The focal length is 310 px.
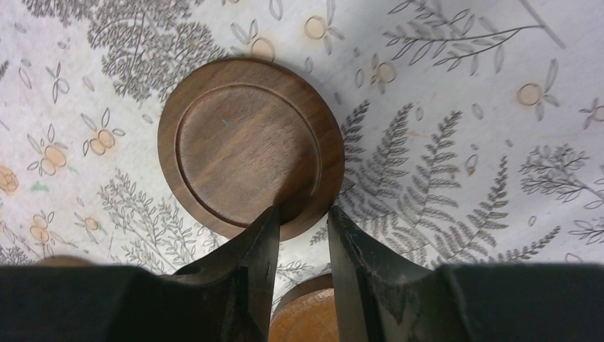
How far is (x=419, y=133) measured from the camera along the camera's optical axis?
0.434 ft

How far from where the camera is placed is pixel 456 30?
0.116 m

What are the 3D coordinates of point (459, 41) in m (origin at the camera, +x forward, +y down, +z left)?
(0.117, -0.051, -0.059)

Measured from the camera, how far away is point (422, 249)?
152mm

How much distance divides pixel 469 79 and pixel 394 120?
0.107 feet

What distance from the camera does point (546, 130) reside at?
4.86 inches

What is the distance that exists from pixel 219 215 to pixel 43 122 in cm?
10.8

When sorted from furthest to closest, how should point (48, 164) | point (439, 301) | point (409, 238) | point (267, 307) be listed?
point (48, 164)
point (409, 238)
point (267, 307)
point (439, 301)

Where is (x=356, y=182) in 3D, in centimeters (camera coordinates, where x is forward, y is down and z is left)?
(14.5, 0.4, -2.4)

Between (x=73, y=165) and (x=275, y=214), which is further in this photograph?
(x=73, y=165)

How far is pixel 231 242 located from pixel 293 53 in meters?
0.081

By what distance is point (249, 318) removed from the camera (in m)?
0.074

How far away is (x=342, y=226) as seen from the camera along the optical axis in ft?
0.368

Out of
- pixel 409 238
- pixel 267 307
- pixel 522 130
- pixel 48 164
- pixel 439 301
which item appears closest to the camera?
pixel 439 301

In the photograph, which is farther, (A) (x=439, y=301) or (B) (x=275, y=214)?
(B) (x=275, y=214)

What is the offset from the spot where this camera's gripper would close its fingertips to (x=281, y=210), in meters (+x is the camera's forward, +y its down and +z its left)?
(0.001, -0.001, 0.011)

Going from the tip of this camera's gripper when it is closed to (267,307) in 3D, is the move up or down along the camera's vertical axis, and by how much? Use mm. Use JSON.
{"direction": "down", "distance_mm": 27}

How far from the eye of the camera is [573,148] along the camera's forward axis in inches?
4.89

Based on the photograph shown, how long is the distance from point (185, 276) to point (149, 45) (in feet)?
0.378

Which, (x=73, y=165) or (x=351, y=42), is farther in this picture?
(x=73, y=165)

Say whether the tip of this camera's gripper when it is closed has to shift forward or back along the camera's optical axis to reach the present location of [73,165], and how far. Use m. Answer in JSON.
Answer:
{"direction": "forward", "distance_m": 0.020}

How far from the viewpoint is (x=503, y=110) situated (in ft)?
0.404

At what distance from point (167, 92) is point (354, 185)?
0.099 metres

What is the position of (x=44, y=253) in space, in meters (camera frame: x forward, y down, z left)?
(0.199, 0.051, 0.170)

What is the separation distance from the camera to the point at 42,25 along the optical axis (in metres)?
0.142

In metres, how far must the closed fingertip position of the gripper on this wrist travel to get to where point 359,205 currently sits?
0.027

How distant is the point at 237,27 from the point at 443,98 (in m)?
0.090
